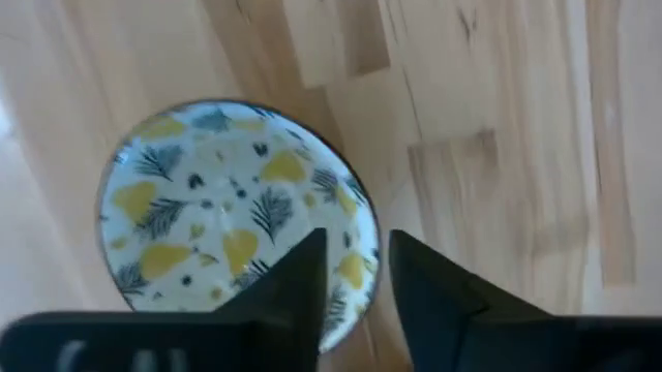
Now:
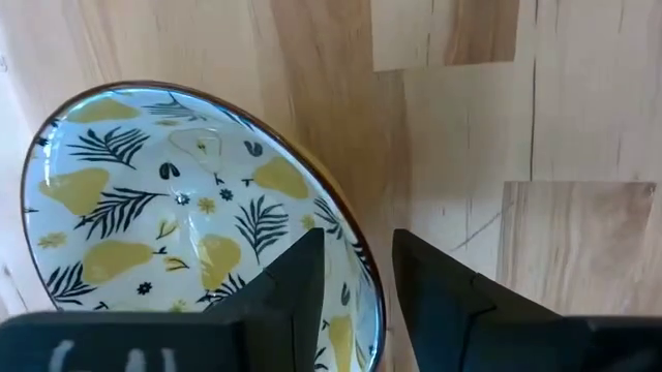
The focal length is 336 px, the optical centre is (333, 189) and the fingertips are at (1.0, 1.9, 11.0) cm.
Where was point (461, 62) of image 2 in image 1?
[358, 74]
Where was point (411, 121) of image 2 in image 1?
[337, 119]
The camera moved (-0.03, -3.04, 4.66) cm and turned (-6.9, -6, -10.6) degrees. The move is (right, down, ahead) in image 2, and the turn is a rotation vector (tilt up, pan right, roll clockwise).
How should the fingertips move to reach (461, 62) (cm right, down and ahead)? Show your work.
In image 1: (358, 74)
Lens distortion: small
Corrected for the turn = (358, 74) rotated by (6.9, 6, 10.6) degrees = (422, 35)
Parallax in x = 422 - 461 = -39 px
Pixels from centre = 422 - 333 = 89 px
Depth = (focal length * move right - pixels from centre * move ahead) / parallax = (336 * (-0.03) - 89 * 4.66) / (-39) = (-10.08 - 414.74) / (-39) = -424.82 / (-39) = 10.9 cm
Right of the camera = (x - centre x) * depth / focal length = (461 - 333) * 10.9 / 336 = 4.2 cm
Down from the camera = (y - centre y) * depth / focal length = (62 - 189) * 10.9 / 336 = -4.1 cm
From the fingertips = (right, down, depth) - fingertips = (4.2, -4.1, 10.9) - (1.0, 1.9, 11.0) = (3.2, -6.0, -0.1) cm
Between the fingers? no
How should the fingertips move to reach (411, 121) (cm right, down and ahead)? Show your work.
In image 1: (337, 119)
Lens distortion: small
Corrected for the turn = (337, 119) rotated by (6.9, 6, 10.6) degrees = (390, 80)
Parallax in y = 80 - 121 = -41 px
Pixels from centre = 80 - 189 = -109 px
Depth = (focal length * move down - pixels from centre * move ahead) / parallax = (336 * (-3.04) - (-109) * 4.66) / (-41) = (-1021.44 - (-507.94)) / (-41) = -513.5 / (-41) = 12.5 cm
Right of the camera = (x - centre x) * depth / focal length = (411 - 333) * 12.5 / 336 = 2.9 cm
Down from the camera = (y - centre y) * depth / focal length = (121 - 189) * 12.5 / 336 = -2.5 cm
From the fingertips = (right, down, depth) - fingertips = (2.9, -2.5, 12.5) - (1.0, 1.9, 11.0) = (1.9, -4.4, 1.5) cm
Between the fingers? no
